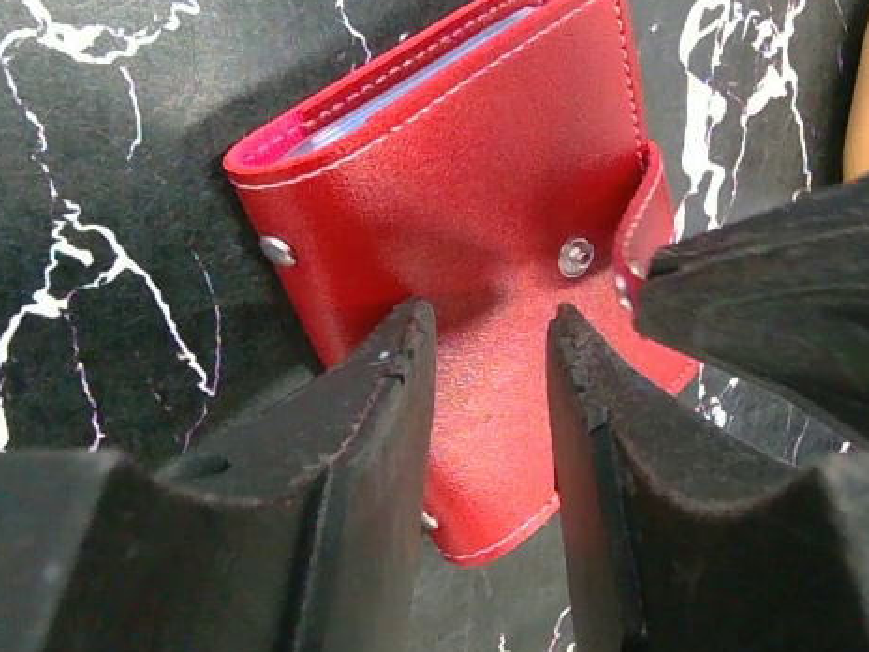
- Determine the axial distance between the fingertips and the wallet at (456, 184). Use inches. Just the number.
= 0.5
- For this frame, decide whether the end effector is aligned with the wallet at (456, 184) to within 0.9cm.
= no
